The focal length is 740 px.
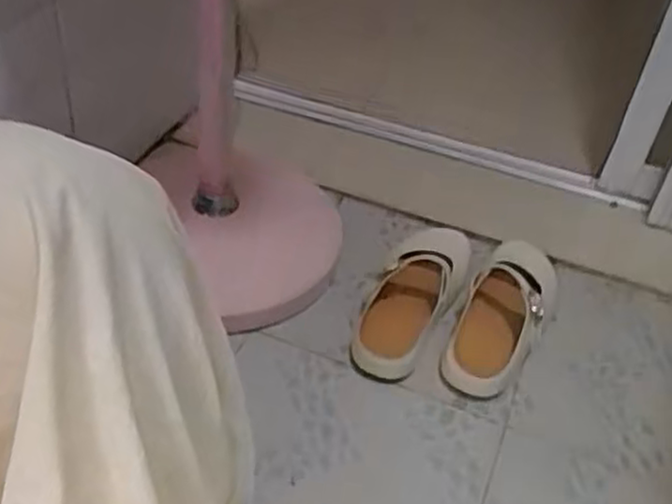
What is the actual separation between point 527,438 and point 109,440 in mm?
586

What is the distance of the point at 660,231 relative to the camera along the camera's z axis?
106.5cm

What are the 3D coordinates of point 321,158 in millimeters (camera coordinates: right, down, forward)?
(-24, -153, 1223)

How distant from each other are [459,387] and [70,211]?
0.615 m

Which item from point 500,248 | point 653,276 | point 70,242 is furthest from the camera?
point 653,276

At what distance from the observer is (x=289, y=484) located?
0.700 meters

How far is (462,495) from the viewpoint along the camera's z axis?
70.9 centimetres

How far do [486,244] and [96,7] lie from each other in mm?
637

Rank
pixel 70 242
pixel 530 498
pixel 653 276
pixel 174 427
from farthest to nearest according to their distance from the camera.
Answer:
pixel 653 276, pixel 530 498, pixel 174 427, pixel 70 242

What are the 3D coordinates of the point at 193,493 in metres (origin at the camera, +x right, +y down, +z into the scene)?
(-0.065, 0.110, 0.330)

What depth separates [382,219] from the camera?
101.3 cm

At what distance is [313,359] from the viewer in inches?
32.56

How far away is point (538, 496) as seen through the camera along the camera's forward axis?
2.393 feet

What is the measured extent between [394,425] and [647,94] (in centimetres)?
59.3

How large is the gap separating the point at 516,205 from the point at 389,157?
0.214m

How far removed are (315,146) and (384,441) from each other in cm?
58.8

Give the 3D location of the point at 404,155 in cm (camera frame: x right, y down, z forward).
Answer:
(10.8, -15.3, 120.0)

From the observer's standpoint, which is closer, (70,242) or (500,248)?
(70,242)

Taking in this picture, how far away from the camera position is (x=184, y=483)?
0.322m

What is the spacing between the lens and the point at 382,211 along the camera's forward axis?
1.022m

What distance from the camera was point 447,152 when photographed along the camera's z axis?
117.3cm

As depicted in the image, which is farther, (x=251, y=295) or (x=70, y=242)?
(x=251, y=295)
